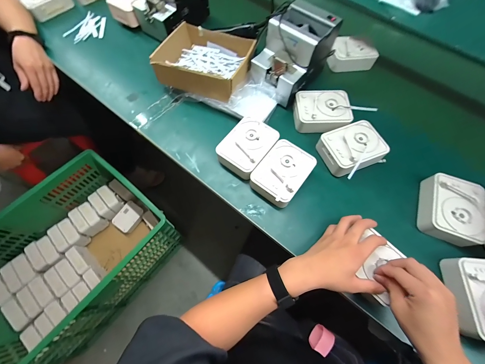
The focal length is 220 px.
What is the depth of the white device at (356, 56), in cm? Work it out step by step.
Opposite edges: (327, 57), (378, 57)
Actual span ≈ 14.6 cm
Apparent span = 378 - 327 = 51 px
Distance = focal length · actual span / apparent span = 220 · 14.6 / 51 = 63.0 cm
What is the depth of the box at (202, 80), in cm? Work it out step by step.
Opposite edges: (150, 55), (245, 78)
Actual span ≈ 25.3 cm
Apparent span = √((245 - 150)² + (78 - 55)²) = 98 px
Distance = focal length · actual span / apparent span = 220 · 25.3 / 98 = 56.8 cm
